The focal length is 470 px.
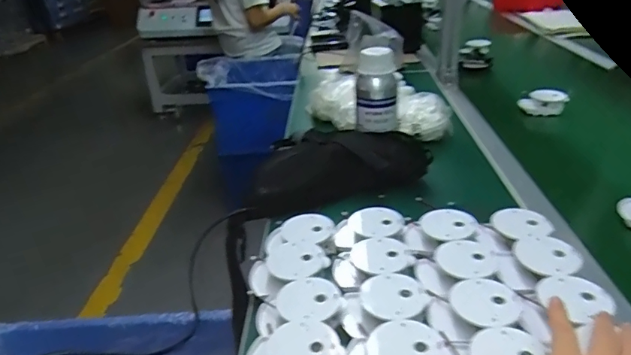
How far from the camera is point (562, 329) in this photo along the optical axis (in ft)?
1.118

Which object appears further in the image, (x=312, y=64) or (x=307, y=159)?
(x=312, y=64)

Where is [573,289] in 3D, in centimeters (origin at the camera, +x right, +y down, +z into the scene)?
(24.6, 10.7, 44.9)

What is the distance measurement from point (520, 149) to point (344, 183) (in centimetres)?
45.9

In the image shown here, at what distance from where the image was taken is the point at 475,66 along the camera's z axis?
1.206 meters

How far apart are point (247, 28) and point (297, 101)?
4.506 ft

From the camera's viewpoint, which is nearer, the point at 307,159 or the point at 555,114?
the point at 307,159

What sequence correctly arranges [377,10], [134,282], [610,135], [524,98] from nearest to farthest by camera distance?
1. [610,135]
2. [524,98]
3. [377,10]
4. [134,282]

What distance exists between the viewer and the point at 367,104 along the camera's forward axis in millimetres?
757

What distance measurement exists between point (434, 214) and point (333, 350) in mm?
240

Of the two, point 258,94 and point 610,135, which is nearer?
point 610,135

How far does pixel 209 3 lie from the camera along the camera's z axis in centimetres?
267.5

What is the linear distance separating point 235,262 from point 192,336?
14.8 centimetres

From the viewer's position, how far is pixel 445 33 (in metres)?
1.094

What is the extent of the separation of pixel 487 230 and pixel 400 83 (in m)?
0.441

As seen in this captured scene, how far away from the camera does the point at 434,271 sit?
20.50 inches

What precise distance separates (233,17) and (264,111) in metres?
0.718

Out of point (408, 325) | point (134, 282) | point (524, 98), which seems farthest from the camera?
point (134, 282)

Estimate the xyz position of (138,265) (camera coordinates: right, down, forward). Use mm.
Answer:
(-651, 322, 1728)

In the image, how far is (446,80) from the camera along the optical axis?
1.123m

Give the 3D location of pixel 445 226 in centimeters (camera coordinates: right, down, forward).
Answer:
(15.3, 5.7, 55.6)

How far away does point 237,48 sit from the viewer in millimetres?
2407

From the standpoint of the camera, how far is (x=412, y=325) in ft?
1.376
